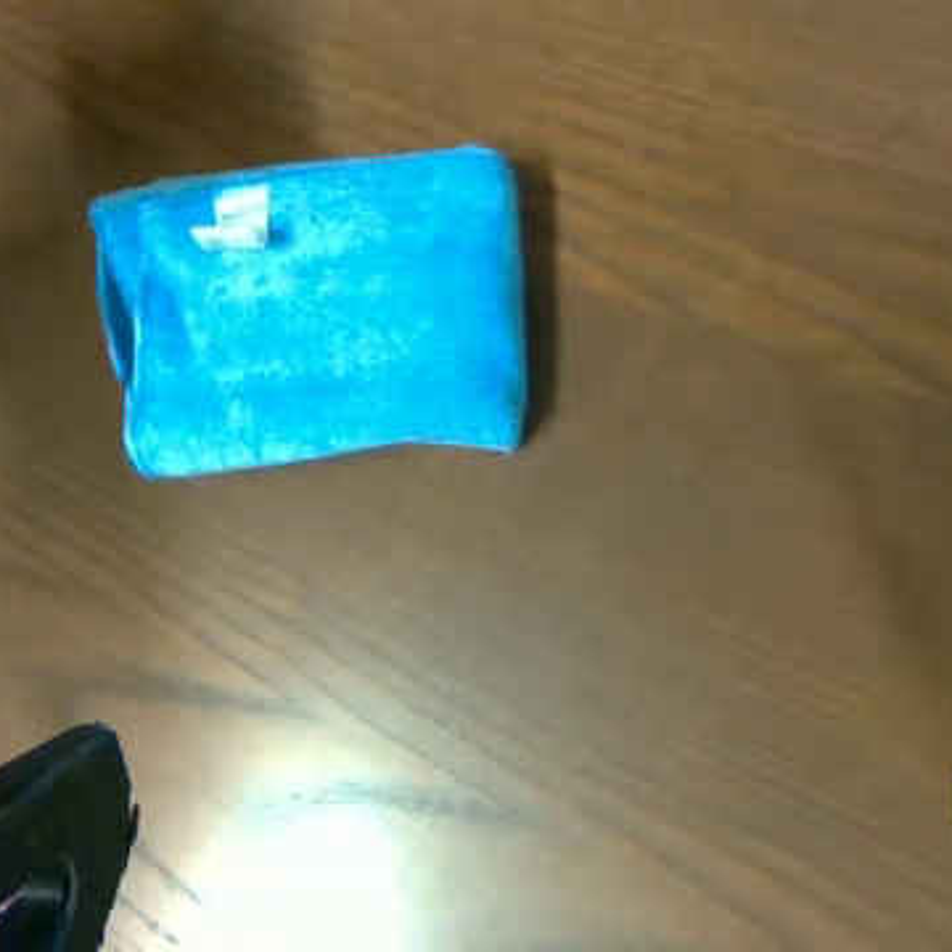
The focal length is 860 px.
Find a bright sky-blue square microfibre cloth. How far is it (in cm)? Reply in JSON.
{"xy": [318, 345], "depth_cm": 29.6}
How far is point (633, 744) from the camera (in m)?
0.278
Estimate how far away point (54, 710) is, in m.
0.322
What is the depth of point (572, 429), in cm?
30.7
